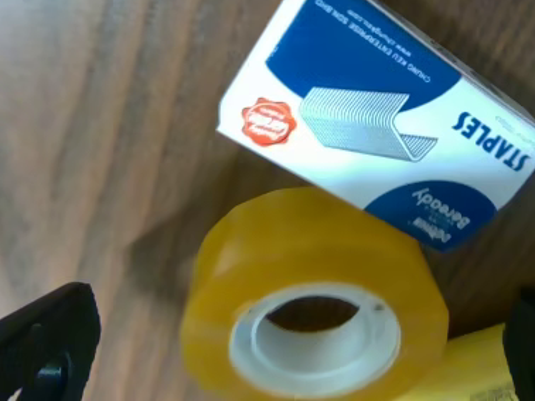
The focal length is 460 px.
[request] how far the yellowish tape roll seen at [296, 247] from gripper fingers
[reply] approx 1.8 centimetres
